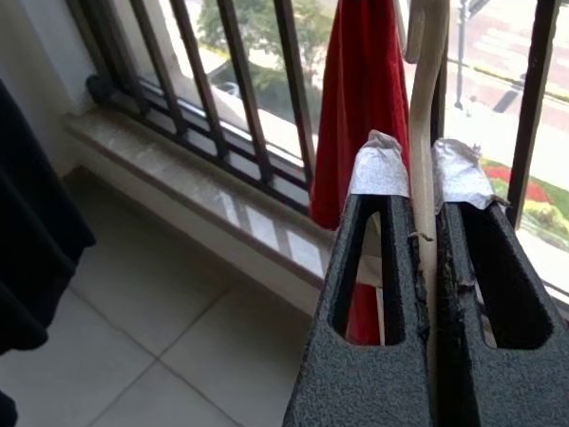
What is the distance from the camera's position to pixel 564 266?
3.200ft

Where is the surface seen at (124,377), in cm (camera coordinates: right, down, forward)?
(-33.6, 34.4, 136.2)

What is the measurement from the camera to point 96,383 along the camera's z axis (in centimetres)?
135.1

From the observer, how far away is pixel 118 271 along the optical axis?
5.013 ft

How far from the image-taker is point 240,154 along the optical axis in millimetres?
1421

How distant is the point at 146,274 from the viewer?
1.51m

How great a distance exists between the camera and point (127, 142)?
1543 mm

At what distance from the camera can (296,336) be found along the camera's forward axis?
138.5cm

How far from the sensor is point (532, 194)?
0.93 m

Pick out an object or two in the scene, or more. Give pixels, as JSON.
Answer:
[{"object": "garment", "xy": [361, 92]}]
